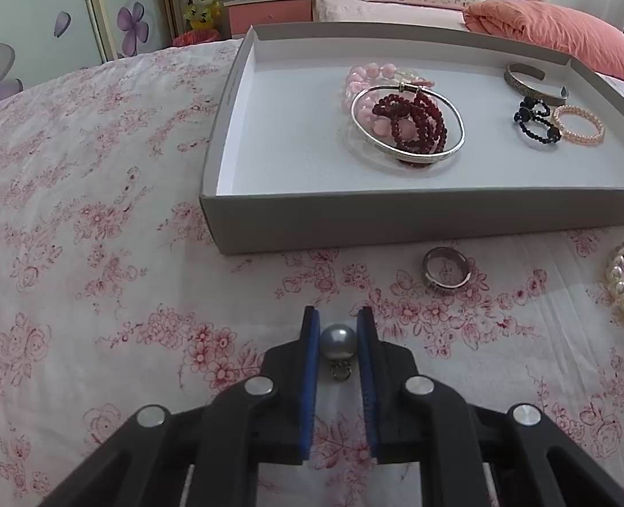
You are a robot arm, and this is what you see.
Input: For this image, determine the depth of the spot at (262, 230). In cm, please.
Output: 13.5 cm
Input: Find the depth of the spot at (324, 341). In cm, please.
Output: 12.1 cm
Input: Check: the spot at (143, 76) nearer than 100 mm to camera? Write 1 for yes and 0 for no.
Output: 0
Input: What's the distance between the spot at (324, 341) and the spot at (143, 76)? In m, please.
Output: 0.294 m
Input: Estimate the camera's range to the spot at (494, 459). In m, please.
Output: 0.060 m
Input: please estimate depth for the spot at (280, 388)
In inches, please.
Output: 3.1 in
